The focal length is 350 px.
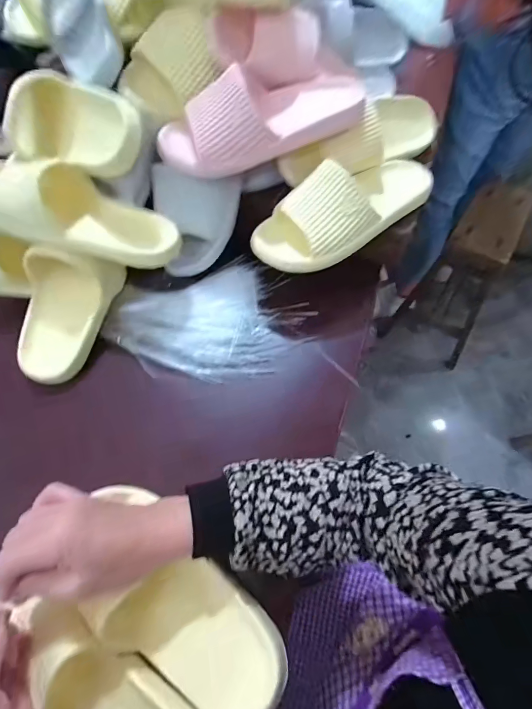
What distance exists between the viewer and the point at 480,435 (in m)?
1.219

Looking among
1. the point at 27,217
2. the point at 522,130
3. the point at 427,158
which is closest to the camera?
the point at 27,217

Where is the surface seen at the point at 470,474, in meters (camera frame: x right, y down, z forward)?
(0.657, 0.386, 1.124)

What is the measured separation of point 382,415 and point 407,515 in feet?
3.259

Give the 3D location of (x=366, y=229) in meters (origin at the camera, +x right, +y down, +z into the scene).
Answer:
(0.127, -0.159, 0.445)

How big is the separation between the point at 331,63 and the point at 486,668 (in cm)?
66.8

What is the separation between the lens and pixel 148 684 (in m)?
0.292

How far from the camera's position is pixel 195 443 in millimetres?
570

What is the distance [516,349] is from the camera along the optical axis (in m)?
1.394

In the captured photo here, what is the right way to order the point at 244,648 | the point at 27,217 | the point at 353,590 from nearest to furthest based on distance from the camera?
the point at 244,648 < the point at 27,217 < the point at 353,590

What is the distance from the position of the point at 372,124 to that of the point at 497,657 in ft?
1.763

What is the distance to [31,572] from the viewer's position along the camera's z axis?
10.26 inches

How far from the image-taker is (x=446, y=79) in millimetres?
736

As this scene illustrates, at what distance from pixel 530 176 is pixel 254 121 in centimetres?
142.0

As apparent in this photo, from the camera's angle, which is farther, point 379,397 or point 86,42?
point 379,397

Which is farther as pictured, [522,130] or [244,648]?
[522,130]

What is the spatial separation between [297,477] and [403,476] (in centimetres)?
9.5

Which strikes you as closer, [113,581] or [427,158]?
[113,581]

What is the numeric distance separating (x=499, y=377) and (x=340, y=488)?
4.323ft

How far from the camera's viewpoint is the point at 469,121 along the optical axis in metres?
0.900

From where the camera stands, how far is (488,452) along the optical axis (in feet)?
3.845

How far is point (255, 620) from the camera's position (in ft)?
1.033

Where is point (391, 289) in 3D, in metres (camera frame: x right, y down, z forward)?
(0.477, -0.248, 1.334)
